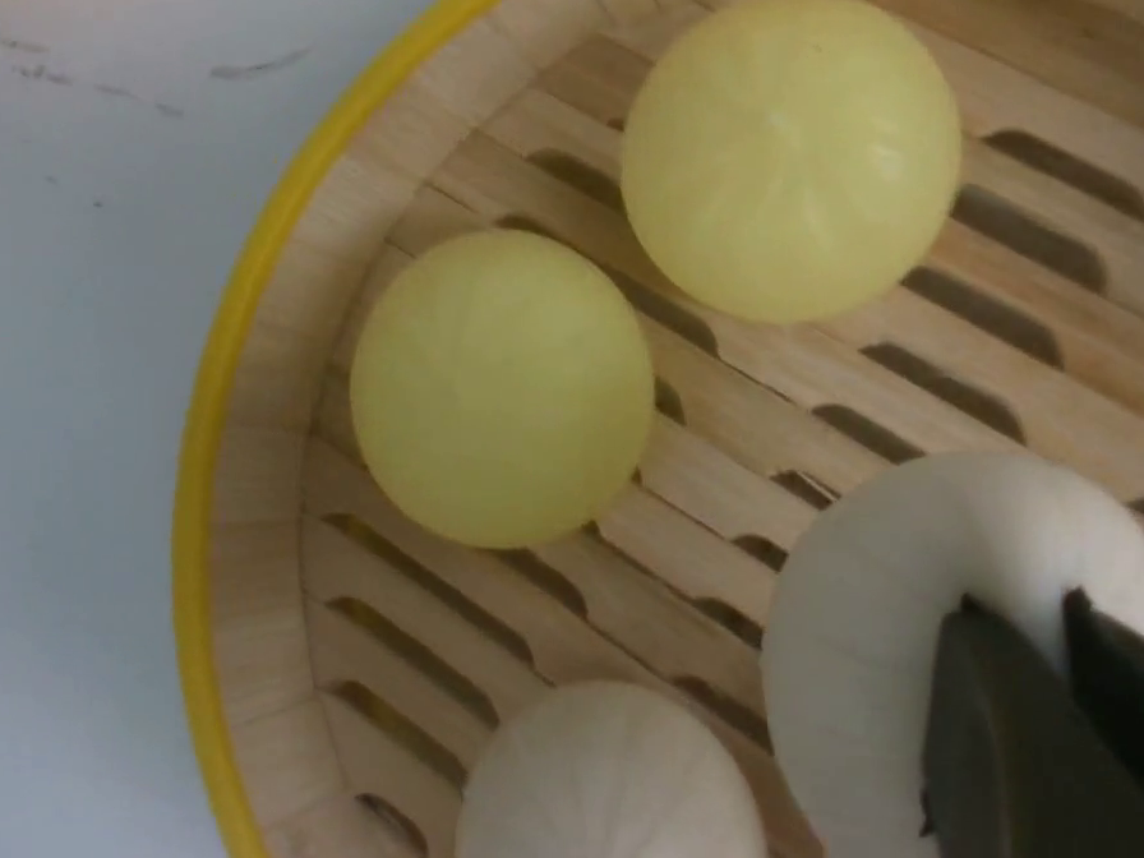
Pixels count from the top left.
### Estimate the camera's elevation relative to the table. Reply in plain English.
The camera is 244 mm above the table.

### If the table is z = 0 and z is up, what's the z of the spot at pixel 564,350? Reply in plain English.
Measured up from the table, the spot at pixel 564,350 is at 59 mm.

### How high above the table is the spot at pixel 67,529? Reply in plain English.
The spot at pixel 67,529 is 0 mm above the table.

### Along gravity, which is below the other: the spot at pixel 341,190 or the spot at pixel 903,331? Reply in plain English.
The one that's lower is the spot at pixel 903,331.

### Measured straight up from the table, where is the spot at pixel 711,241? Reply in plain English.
The spot at pixel 711,241 is 59 mm above the table.

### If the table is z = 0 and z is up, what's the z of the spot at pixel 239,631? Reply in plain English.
Relative to the table, the height of the spot at pixel 239,631 is 56 mm.

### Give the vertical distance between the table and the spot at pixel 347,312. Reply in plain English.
Relative to the table, the height of the spot at pixel 347,312 is 33 mm.

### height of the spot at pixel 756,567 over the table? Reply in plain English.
The spot at pixel 756,567 is 29 mm above the table.

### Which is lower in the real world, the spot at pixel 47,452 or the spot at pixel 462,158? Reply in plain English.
The one that's lower is the spot at pixel 47,452.

